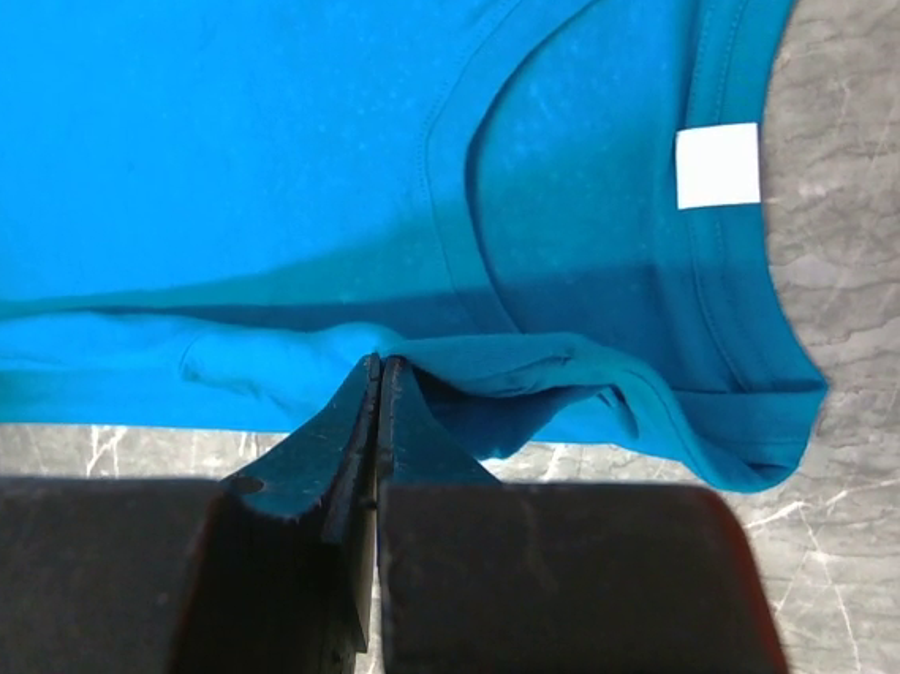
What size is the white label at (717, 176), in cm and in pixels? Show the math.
Real size ~ 2.5 cm
Endpoints: (716, 126), (719, 205)
Size in the image = sqrt((719 - 716)**2 + (205 - 126)**2) = 79 px
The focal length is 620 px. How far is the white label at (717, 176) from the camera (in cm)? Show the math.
Distance = focal length * real size / size in the image = 620 * 2.5 / 79 = 19.6 cm
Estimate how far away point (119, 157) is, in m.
0.33
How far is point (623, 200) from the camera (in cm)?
21.7
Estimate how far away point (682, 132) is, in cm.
20.1
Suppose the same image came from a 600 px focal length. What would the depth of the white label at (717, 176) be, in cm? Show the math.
Distance = focal length * real size / size in the image = 600 * 2.5 / 79 = 19.0 cm
